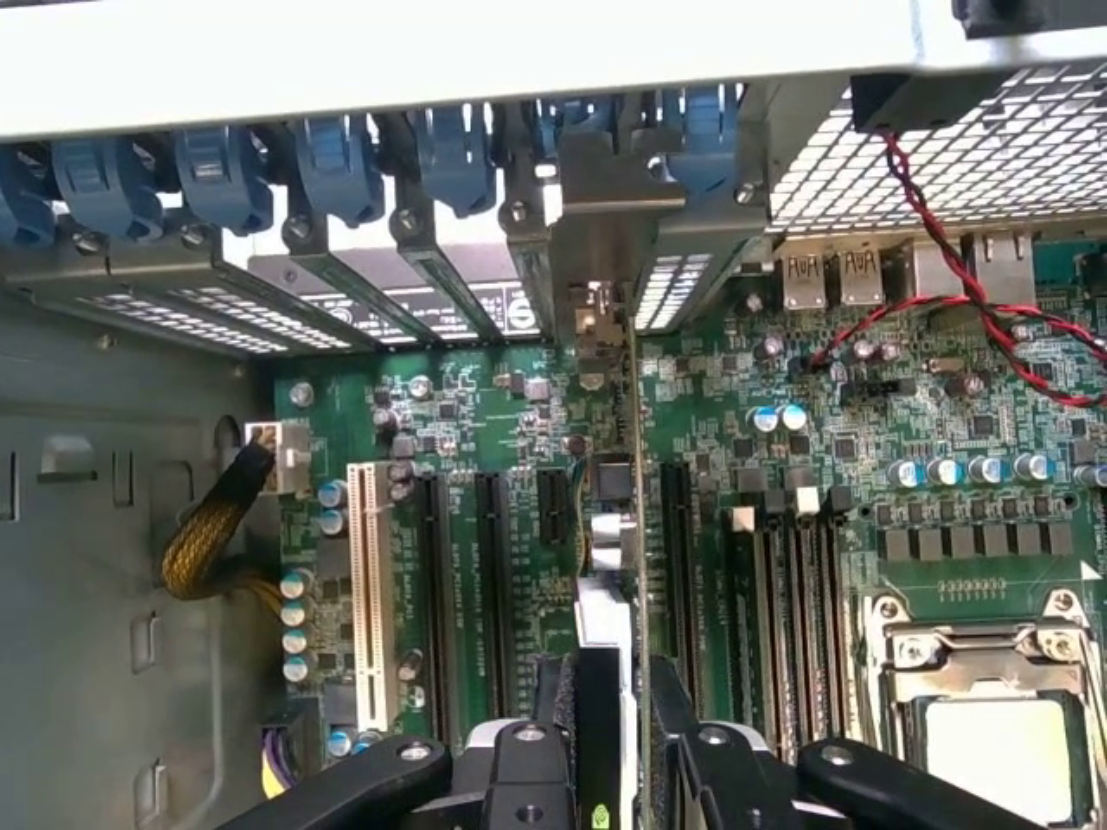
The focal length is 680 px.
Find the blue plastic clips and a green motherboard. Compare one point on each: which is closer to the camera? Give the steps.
Blue plastic clips: at (331, 165), depth ≈ 11.1 cm
Green motherboard: at (831, 448), depth ≈ 22.7 cm
Depths: 11.1 < 22.7
Answer: blue plastic clips
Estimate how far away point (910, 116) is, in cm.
10.1
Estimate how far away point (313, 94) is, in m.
0.083
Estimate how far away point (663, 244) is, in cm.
13.0
